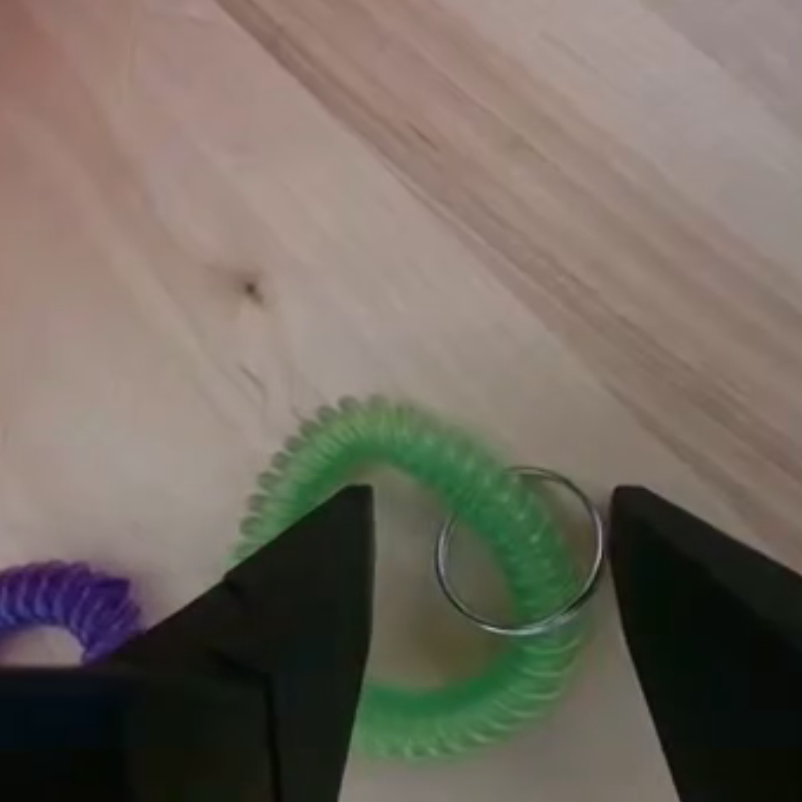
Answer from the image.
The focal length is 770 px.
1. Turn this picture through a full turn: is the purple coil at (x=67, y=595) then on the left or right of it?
Left.
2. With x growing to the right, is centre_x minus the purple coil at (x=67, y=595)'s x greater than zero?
Yes.
